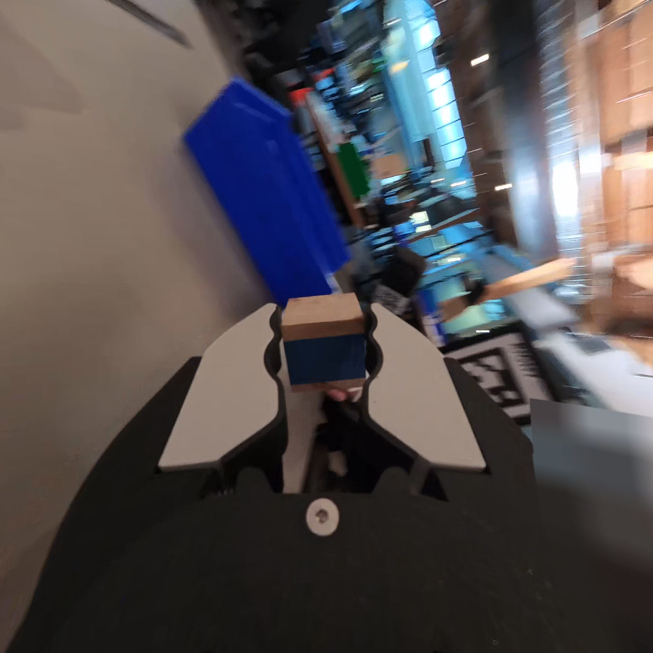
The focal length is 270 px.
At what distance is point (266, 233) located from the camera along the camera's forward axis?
15.19 inches

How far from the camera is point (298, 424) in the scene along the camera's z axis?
38.4cm

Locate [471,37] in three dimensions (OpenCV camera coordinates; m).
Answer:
(2.353, -4.698, 4.455)

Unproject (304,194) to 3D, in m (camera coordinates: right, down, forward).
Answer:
(-0.042, -0.259, 0.536)

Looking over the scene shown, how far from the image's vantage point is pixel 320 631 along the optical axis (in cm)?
3.8

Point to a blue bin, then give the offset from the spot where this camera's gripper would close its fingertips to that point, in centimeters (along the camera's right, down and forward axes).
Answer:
(254, 198), offset (-9.5, -16.2, 22.3)

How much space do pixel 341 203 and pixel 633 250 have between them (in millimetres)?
3829

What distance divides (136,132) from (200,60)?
31.2cm

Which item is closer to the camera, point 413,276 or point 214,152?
point 413,276

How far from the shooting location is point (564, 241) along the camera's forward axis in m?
3.465

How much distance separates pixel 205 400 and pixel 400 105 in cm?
617.7

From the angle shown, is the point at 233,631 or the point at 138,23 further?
the point at 138,23

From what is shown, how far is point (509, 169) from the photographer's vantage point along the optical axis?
4247 millimetres

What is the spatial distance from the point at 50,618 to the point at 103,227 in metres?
0.265

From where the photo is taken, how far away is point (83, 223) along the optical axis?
212 millimetres

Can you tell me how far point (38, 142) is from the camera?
203 mm

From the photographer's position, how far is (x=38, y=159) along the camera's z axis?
0.651 ft

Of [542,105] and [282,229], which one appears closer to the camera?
[282,229]

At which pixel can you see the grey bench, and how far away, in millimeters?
(88, 247), 209 millimeters
